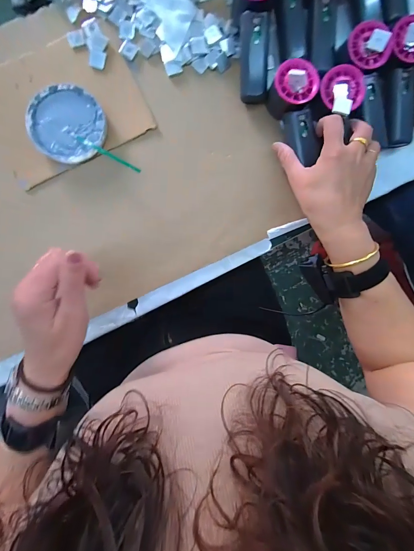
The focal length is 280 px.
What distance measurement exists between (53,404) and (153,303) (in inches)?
6.48

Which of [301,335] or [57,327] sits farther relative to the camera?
[301,335]

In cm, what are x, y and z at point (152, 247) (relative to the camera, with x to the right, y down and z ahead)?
(-7.8, -4.2, 40.2)

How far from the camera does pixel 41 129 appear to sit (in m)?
0.366

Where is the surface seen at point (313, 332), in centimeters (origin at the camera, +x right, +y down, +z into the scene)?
(44.0, 23.0, 117.8)

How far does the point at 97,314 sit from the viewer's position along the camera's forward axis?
40.1cm

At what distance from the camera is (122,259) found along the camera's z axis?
1.320 ft

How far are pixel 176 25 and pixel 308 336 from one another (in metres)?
1.114

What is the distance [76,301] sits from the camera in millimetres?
271

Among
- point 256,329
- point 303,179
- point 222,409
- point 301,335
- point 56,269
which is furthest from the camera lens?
point 301,335

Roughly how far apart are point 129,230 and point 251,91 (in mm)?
256

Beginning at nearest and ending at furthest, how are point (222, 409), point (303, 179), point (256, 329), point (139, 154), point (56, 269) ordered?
point (222, 409) → point (56, 269) → point (303, 179) → point (139, 154) → point (256, 329)

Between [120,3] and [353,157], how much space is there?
14.95 inches

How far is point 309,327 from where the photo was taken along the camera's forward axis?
117.9 centimetres

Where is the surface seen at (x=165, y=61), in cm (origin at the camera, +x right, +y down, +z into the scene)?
(-5.9, -30.4, 37.2)

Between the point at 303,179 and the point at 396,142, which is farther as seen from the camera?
the point at 396,142

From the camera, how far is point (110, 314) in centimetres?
40.7

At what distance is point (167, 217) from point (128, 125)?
0.140 metres

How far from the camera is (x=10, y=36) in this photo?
0.361 meters

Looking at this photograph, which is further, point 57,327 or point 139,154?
point 139,154

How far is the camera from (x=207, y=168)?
0.379m

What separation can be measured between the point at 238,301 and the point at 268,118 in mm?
344

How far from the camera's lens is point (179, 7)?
1.174 feet
